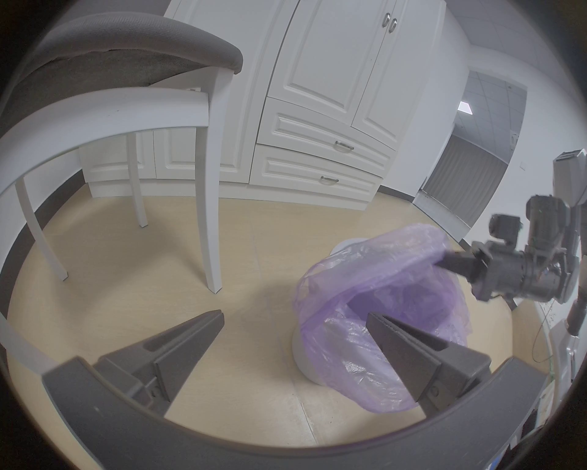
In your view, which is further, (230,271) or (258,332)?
(230,271)

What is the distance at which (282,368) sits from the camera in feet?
0.863

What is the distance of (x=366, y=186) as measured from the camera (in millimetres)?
891

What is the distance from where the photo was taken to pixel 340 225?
0.782m

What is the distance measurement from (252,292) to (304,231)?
355mm

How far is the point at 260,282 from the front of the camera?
1.359ft

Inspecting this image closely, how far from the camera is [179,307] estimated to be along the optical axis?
29.1 cm

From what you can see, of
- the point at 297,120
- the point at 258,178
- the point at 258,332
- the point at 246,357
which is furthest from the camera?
the point at 258,178

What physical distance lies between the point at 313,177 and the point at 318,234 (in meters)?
0.292

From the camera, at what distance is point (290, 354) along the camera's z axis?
0.954ft

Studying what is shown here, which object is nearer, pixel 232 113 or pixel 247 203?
pixel 232 113

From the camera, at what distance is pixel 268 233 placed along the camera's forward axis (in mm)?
583

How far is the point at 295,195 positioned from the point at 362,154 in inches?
16.37

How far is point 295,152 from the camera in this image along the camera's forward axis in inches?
24.98

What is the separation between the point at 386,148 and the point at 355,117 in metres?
0.293

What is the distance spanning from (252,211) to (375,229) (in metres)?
0.695

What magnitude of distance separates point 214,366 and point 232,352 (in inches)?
1.80

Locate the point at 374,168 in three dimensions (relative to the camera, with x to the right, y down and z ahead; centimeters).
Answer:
(46.5, -38.4, 81.0)

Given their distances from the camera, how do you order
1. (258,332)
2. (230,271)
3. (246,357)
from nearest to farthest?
(246,357), (258,332), (230,271)

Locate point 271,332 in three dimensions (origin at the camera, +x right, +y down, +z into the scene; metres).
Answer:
(-0.049, 0.217, 0.320)

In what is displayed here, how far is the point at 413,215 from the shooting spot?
148.0 centimetres

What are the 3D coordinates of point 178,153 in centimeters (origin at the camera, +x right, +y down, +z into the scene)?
(-44.0, -31.4, 47.9)
